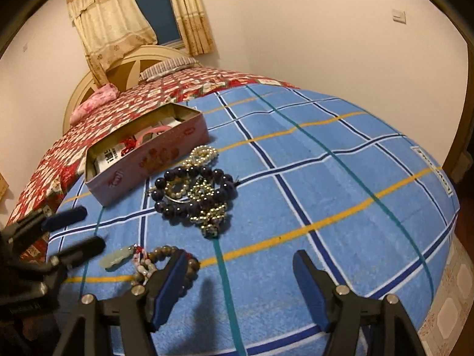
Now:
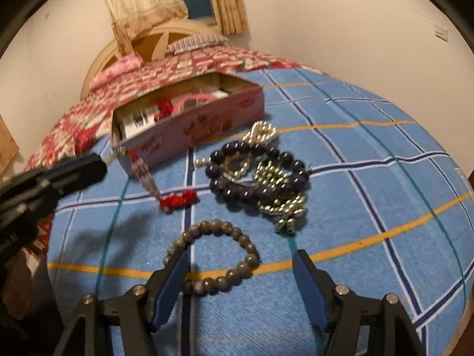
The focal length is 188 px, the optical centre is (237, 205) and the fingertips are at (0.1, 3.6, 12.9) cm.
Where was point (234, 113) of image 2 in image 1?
[179, 141]
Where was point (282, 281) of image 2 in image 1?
[207, 275]
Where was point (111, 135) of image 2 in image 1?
[85, 173]
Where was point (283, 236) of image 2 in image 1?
[210, 239]
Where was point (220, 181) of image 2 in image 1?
[162, 202]
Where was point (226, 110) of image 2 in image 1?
[172, 141]
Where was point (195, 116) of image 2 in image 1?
[147, 150]
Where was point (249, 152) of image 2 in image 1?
[187, 175]
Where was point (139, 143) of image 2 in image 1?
[105, 179]
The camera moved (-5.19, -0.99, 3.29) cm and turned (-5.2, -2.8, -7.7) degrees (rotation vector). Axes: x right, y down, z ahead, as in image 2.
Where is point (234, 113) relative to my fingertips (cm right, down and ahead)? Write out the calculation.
Match in image 1: (179, 141)
Lens distortion: too large to triangulate
Depth: about 20.5 cm
Right of the camera: about -0.4 cm
Down from the camera: about -11.0 cm
From the fingertips = (right, down, depth) - fingertips = (-0.4, -11.0, 20.5) - (0.1, 3.6, 12.9) = (-0.5, -14.6, 7.6) cm
Is that point where the fingertips would close? no
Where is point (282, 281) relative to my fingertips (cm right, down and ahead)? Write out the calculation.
Match in image 1: (207, 275)
Lens distortion: too large to triangulate
Depth: about 10.9 cm
Right of the camera: about 2.9 cm
Down from the camera: about 4.8 cm
From the fingertips = (right, down, depth) - fingertips = (2.9, 4.8, 10.9) - (0.1, 3.6, 12.9) = (2.8, 1.2, -2.0) cm
Is that point where the fingertips would close? maybe
